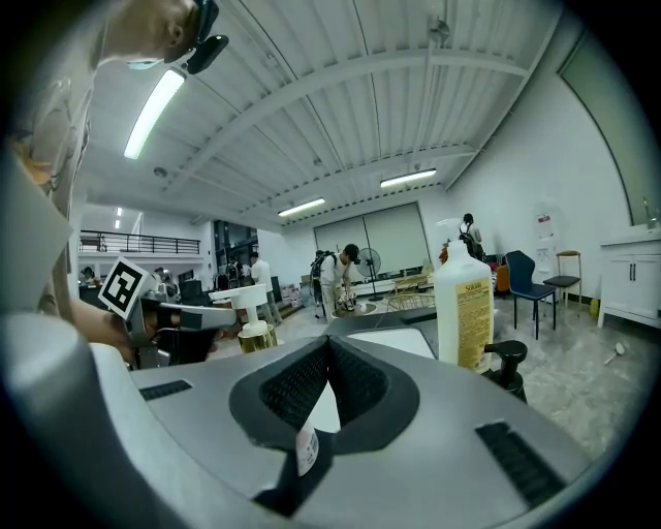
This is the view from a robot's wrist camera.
Please verify whether the lens is less than 34 feet from the surface at (405,199).
Yep.
In terms of depth, which comes first from the camera: the yellow label located at (462,300) or the surface at (255,203)? Reply in plain English.
When the yellow label located at (462,300) and the surface at (255,203) are compared by distance to the camera, the closer is the yellow label located at (462,300).
distance the yellow label located at (462,300) and the surface at (282,241)
In feet, please. Reply in plain English.
distance from the yellow label located at (462,300) to the surface at (282,241) is roughly 18.2 feet
Need the closer of the surface at (374,154) and the surface at (461,193) to the camera. Reply in plain English.
From the camera's viewpoint, the closer of the surface at (374,154) and the surface at (461,193) is the surface at (374,154).
For the log: distance between the surface at (259,203) and the surface at (255,203) (feet)? Reply in plain English.
The distance of the surface at (259,203) from the surface at (255,203) is about 0.3 feet.
Need to know if the surface at (462,303) is further from the camera than the surface at (282,241).
Nope.
What's the depth to the surface at (259,203) (feet)? Reply in plain English.
The surface at (259,203) sits 11.3 feet from the camera.
